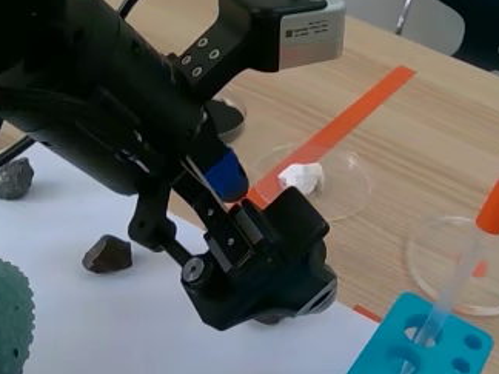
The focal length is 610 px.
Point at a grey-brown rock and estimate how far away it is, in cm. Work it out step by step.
Location: (111, 254)
Endpoints: (87, 253), (131, 253)
Size in pixels = 131 - 87 = 44 px
True size ≈ 2.6 cm
Distance = focal length * true size / size in pixels = 610 * 2.6 / 44 = 36.0 cm
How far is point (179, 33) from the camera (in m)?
0.592
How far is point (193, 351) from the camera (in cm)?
34.2
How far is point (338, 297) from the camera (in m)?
0.389
